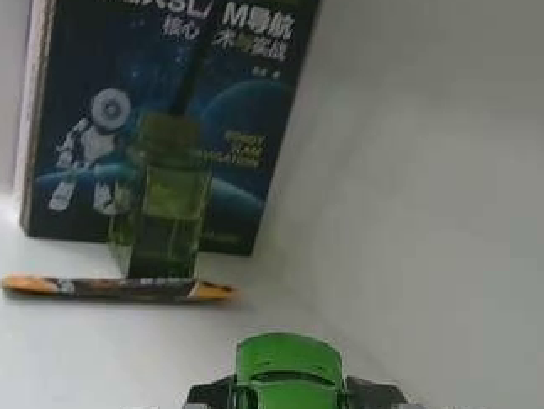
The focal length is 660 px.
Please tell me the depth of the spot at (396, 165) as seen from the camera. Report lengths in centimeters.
The z-distance from the camera to the spot at (396, 165) is 41.9 cm.
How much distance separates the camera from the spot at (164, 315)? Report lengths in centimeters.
In this image, the depth of the spot at (164, 315) is roughly 41.5 cm.
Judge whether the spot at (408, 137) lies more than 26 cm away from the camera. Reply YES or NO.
YES
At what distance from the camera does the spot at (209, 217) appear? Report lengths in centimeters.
From the lens, the spot at (209, 217) is about 55.1 cm away.
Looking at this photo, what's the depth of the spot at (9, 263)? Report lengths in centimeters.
The camera is separated from the spot at (9, 263) by 44.7 cm.
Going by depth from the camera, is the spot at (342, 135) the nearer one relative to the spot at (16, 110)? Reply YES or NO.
YES
